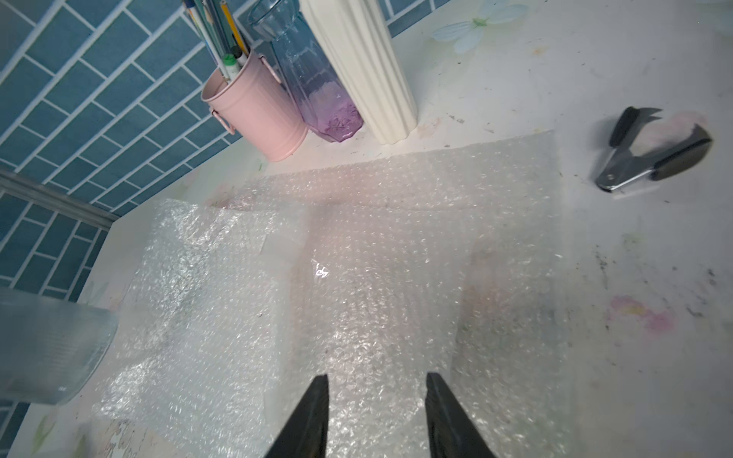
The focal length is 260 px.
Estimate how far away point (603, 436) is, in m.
0.141
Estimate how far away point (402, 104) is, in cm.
27.9
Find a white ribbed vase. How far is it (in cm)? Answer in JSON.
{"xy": [347, 24], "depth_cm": 21.0}
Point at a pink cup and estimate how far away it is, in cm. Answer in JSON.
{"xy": [253, 102], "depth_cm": 34.2}
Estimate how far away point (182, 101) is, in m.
0.486
